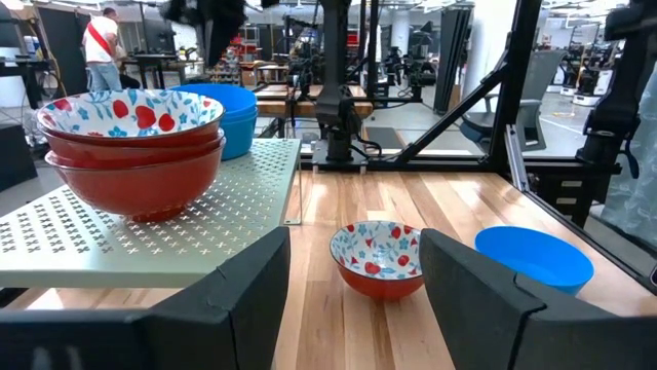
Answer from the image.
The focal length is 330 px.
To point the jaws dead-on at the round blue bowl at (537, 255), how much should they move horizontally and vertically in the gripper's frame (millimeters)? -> right by 252 / down by 169
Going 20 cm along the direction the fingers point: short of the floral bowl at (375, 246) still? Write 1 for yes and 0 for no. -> 1
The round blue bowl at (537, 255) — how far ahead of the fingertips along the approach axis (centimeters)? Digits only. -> 27.0
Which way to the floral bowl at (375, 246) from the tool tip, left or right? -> right
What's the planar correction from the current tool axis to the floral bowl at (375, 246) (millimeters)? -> right by 45 / down by 159
